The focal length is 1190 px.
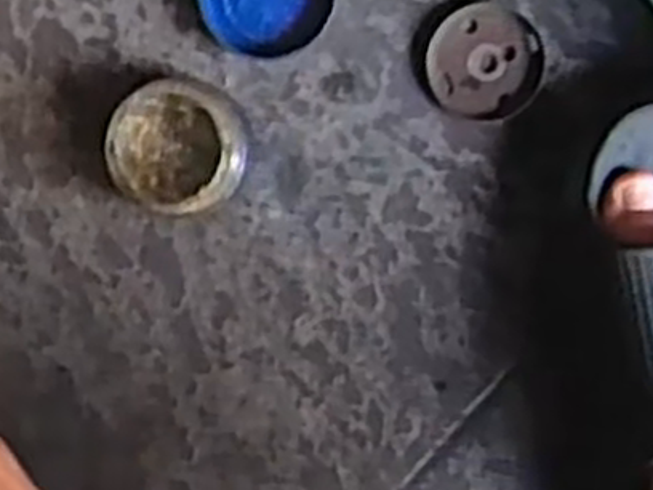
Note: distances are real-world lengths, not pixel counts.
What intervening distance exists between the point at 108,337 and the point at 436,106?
0.187 meters

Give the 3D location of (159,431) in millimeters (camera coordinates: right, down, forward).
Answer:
(-80, 89, 564)

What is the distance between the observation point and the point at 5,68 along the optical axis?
0.561 metres

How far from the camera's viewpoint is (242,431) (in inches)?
21.97

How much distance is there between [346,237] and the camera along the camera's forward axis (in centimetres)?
54.7

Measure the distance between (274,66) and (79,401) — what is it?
0.604 feet

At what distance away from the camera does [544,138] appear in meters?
0.519

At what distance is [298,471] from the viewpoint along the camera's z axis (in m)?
0.555

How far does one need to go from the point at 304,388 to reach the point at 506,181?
0.132 meters

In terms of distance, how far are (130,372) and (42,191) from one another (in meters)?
0.095

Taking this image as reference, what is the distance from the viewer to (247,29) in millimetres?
542

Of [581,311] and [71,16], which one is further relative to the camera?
[71,16]

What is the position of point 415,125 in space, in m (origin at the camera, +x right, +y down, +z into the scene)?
(0.040, -0.053, 0.538)

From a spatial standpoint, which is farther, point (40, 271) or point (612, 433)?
point (40, 271)

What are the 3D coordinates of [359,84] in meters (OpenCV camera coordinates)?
(0.015, -0.073, 0.543)

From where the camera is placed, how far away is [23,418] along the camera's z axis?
0.574m

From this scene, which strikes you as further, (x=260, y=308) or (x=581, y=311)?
(x=260, y=308)

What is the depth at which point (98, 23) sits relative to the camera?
21.82 inches

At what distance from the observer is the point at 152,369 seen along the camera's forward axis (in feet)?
1.839

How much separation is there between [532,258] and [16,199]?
24.2 centimetres

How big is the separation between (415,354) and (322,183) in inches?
3.50
